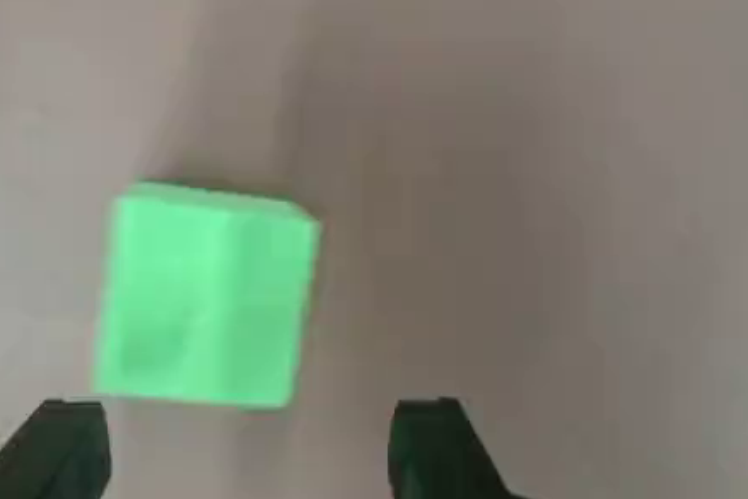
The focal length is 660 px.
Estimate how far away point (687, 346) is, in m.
0.296
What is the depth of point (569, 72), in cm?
27.4
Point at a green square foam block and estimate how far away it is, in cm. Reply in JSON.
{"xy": [210, 269], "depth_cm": 20.0}
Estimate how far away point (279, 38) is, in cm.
25.5
